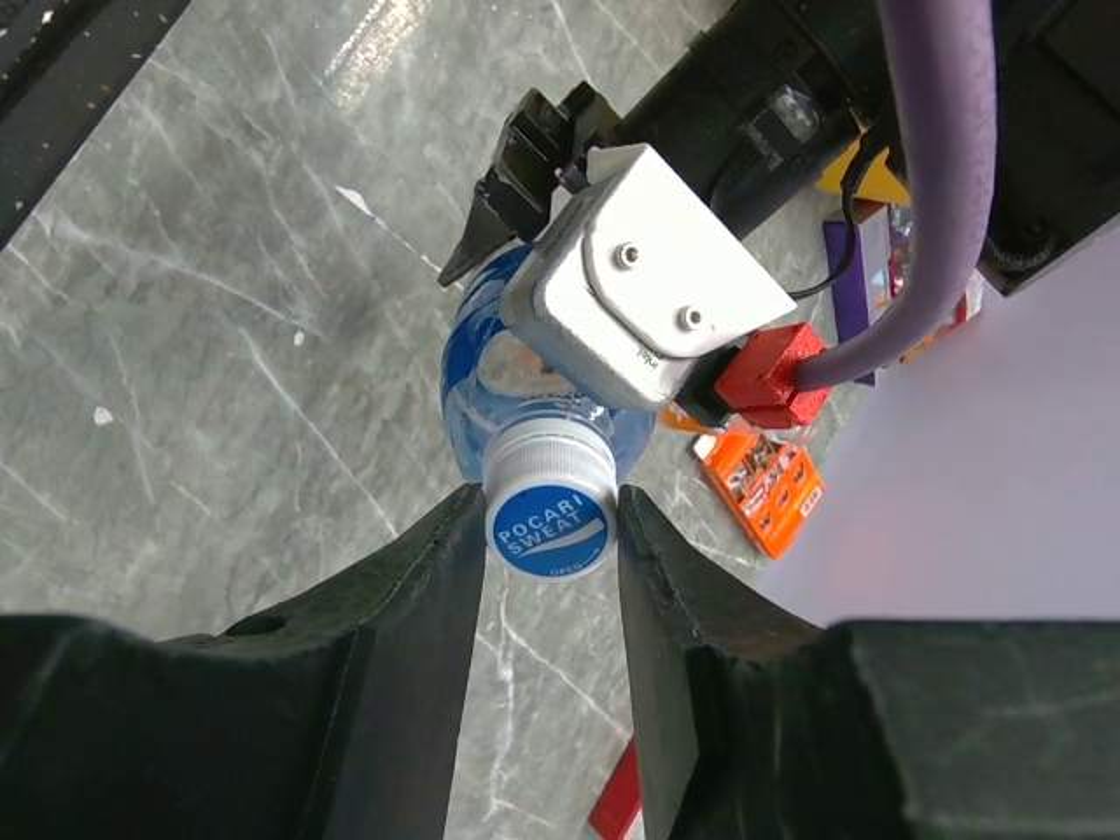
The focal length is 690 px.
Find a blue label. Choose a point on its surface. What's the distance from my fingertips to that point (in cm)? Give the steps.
Where the fingertips would meet: at (548, 501), depth ~ 14.9 cm
Blue label: at (550, 529), depth ~ 14.3 cm
Ahead = object depth - fingertip depth = 14.3 - 14.9 = -0.6 cm
Right of the fingertips ~ 0.1 cm
Down from the fingertips ~ 0.5 cm
Total distance = sqrt(ahead**2 + right**2 + down**2) = sqrt((-0.6)**2 + 0.1**2 + 0.5**2) = 0.8 cm
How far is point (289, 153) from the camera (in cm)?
37.3
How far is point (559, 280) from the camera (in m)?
0.141
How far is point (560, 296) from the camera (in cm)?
14.1
